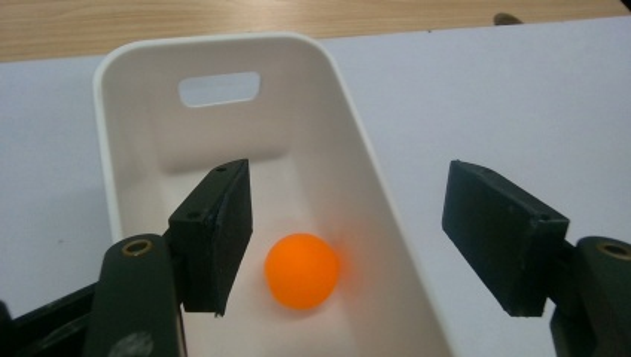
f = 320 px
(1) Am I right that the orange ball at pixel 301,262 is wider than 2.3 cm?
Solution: yes
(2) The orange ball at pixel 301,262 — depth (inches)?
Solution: 7.1 in
